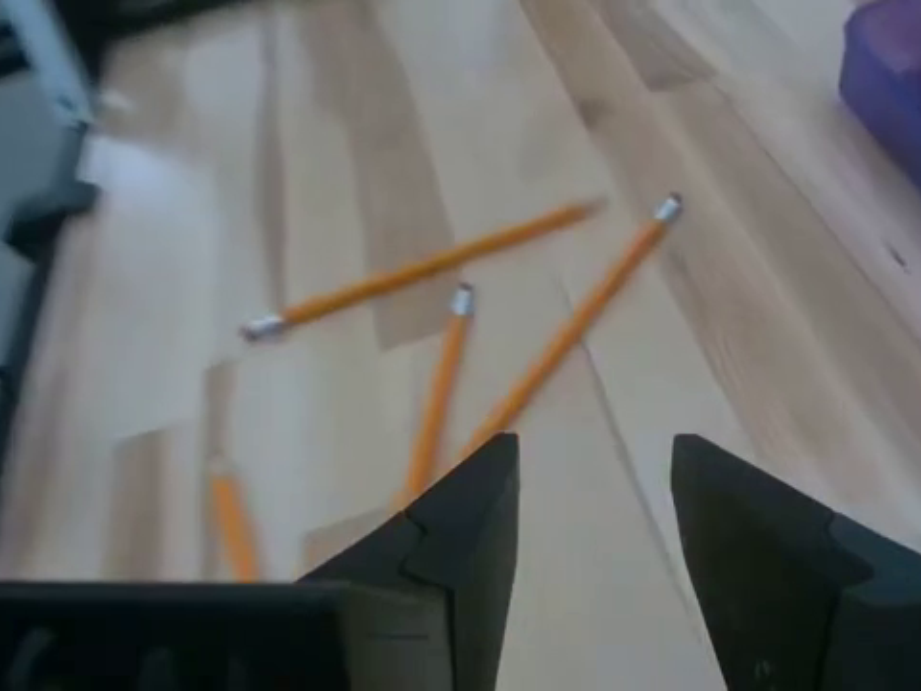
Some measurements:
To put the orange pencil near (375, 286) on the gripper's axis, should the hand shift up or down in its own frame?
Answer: Down
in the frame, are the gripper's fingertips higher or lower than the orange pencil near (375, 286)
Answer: Lower
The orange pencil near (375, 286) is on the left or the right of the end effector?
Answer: Left
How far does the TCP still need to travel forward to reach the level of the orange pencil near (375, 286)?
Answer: 20.0 centimeters
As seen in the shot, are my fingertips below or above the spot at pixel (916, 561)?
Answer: Above
